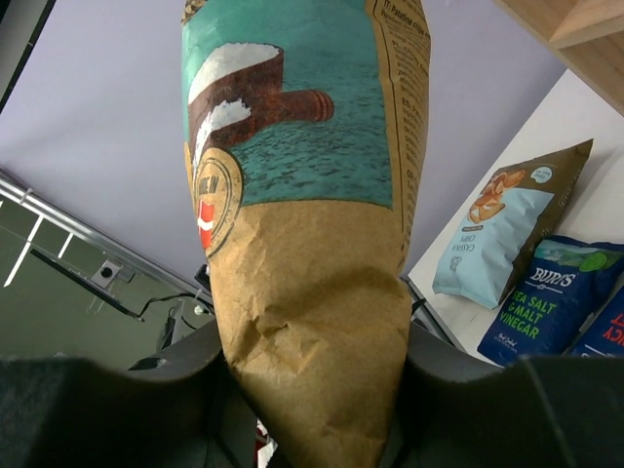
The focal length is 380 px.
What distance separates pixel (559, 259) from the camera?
approx. 478 mm
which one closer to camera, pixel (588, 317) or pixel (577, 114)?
pixel (588, 317)
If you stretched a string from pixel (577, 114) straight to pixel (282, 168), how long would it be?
approx. 760 mm
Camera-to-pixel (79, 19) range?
approx. 750 mm
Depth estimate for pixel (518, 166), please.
approx. 602 mm
